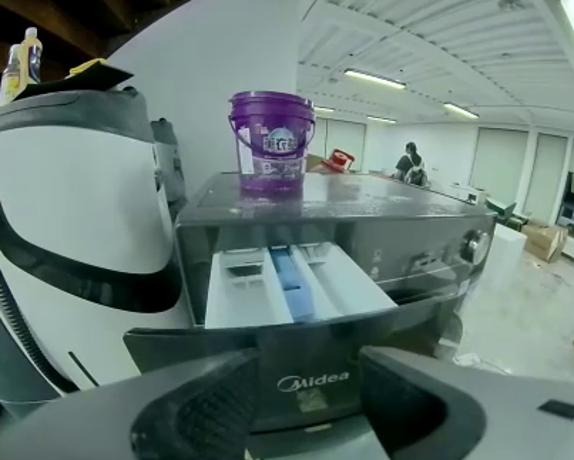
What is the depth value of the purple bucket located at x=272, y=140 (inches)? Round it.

15 inches.

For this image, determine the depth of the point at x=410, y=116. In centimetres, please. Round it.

Its depth is about 522 centimetres.

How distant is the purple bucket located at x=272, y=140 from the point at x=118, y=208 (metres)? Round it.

Looks like 0.32 metres.

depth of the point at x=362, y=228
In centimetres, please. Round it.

Somewhere near 26 centimetres.

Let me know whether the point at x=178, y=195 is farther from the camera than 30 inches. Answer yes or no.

Yes.

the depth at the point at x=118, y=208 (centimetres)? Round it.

It's roughly 37 centimetres from the lens.

